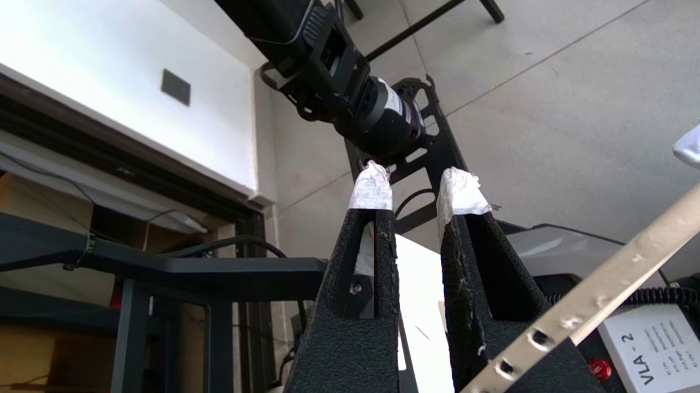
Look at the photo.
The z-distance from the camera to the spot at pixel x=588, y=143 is 0.91 m.
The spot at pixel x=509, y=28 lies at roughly 1.14 m from the camera.
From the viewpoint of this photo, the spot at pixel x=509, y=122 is 1.04 m away.
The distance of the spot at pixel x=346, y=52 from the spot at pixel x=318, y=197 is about 0.91 m.
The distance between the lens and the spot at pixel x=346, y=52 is 0.46 m.
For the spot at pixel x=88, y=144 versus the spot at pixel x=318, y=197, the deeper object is the spot at pixel x=318, y=197.
